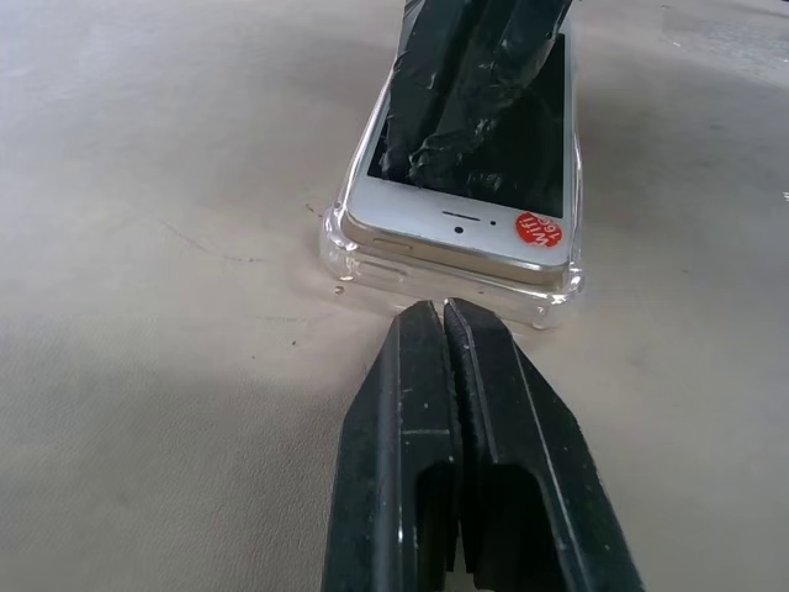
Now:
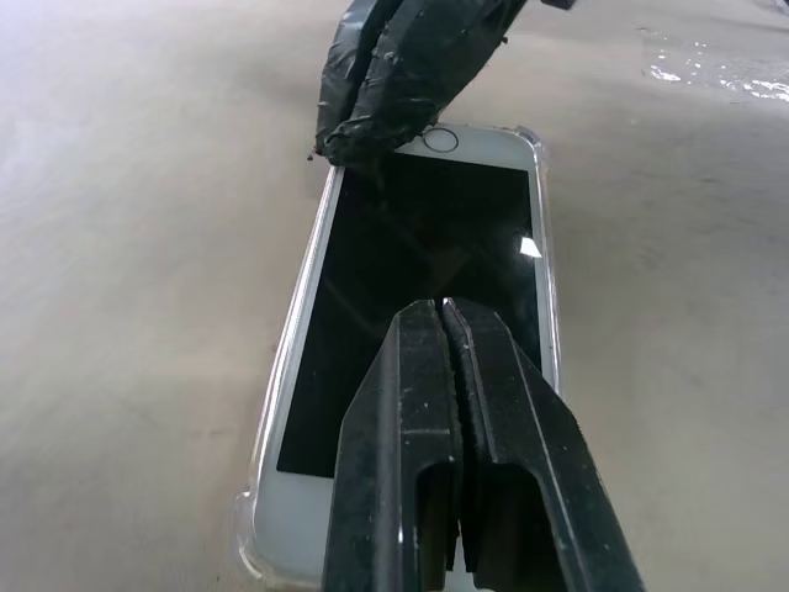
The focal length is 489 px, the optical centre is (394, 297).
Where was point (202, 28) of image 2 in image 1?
out of view
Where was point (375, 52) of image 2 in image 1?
moved
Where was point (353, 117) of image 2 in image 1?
moved
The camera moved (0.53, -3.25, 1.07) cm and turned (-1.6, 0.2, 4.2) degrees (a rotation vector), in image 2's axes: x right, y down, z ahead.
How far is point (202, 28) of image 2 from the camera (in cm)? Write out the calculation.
Match in image 1: out of view, so can't triangulate
Estimated depth ≈ 17.2 cm
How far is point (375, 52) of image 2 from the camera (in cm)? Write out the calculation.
Match in image 1: it moved, so can't triangulate
Estimated depth ≈ 10.2 cm
